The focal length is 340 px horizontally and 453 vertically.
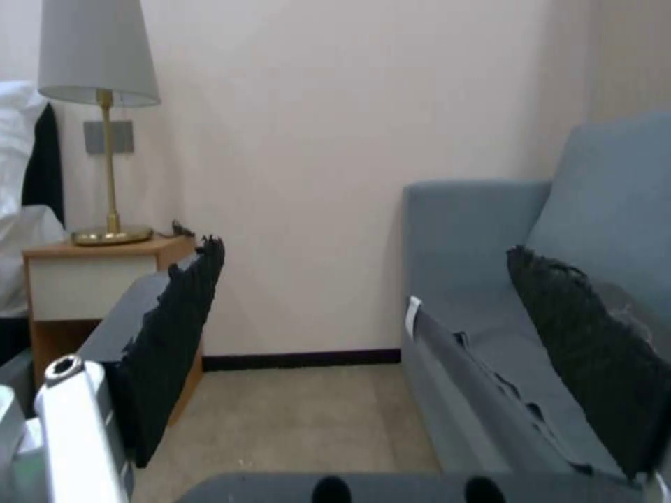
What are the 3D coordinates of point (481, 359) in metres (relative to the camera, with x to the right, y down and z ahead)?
(0.290, 0.161, 0.676)

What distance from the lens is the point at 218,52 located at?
1.29 m

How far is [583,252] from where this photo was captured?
91.3cm

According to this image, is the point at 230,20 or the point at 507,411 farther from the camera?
the point at 230,20

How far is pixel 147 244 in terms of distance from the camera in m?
1.07

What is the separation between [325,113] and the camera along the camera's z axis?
133.2 centimetres

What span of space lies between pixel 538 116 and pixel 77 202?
72.53 inches

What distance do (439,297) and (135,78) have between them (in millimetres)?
1087

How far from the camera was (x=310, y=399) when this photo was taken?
1.21 meters

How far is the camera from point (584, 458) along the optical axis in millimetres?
426

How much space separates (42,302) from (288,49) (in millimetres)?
1024

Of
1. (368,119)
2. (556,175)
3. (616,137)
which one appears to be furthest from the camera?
(368,119)

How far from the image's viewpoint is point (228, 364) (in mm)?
1399

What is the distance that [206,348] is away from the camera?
4.568 ft

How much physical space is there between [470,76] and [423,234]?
1.744 ft

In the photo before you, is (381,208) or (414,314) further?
(381,208)

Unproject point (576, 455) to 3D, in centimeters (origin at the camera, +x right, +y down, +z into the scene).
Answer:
(30.8, 19.6, 43.2)

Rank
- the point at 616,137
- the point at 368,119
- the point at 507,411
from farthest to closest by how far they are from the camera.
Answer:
the point at 368,119, the point at 616,137, the point at 507,411

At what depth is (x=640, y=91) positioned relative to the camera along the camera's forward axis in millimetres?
1167

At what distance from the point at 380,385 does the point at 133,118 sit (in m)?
1.22

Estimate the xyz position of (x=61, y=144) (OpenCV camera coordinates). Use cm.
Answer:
(-104.2, -30.5, 128.0)

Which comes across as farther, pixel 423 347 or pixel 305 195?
pixel 305 195

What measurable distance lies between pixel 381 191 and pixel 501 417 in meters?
0.91
